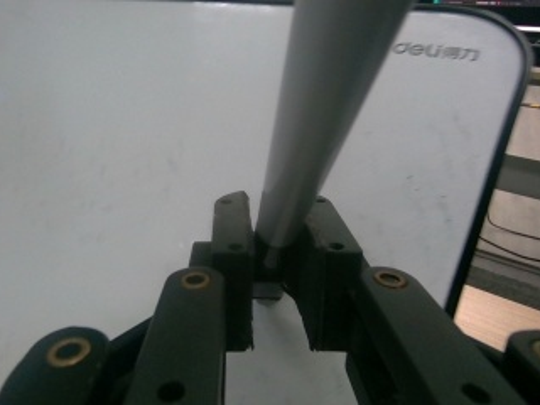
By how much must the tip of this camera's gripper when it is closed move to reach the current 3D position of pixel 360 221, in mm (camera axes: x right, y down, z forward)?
(31, 0, 10)

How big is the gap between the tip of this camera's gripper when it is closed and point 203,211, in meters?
0.038

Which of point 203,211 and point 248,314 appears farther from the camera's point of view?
point 203,211

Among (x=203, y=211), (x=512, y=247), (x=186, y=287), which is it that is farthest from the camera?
(x=512, y=247)

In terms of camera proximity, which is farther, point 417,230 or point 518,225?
point 518,225

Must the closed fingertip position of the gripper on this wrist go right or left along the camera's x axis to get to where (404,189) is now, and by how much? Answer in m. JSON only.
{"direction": "right", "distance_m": 0.045}

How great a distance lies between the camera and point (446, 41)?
0.142 m

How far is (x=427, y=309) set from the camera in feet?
0.212

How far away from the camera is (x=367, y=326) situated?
6.8 centimetres

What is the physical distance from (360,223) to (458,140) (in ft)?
0.138

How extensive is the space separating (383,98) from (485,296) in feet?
1.012

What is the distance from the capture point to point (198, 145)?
0.156 metres

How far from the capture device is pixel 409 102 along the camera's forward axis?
0.136 metres

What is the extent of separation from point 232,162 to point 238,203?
0.051m

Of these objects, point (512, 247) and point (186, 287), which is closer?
point (186, 287)

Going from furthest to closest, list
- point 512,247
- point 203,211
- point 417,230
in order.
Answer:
point 512,247 > point 203,211 > point 417,230

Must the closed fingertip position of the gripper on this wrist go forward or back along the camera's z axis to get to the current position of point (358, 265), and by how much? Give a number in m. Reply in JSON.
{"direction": "back", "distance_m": 0.037}

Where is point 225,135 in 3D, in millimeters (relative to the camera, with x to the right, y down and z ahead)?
(-19, -28, 154)

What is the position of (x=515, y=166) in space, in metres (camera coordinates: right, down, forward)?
(0.926, -0.138, 1.471)

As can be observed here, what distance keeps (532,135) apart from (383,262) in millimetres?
2273

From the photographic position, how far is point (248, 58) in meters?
0.168

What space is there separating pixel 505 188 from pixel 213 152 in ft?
5.431

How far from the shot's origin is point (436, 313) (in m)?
0.064

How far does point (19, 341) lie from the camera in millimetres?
140

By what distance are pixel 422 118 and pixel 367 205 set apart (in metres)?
0.037

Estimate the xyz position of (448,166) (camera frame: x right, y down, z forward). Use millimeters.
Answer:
(57, -12, 123)

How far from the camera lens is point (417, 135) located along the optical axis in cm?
13.0
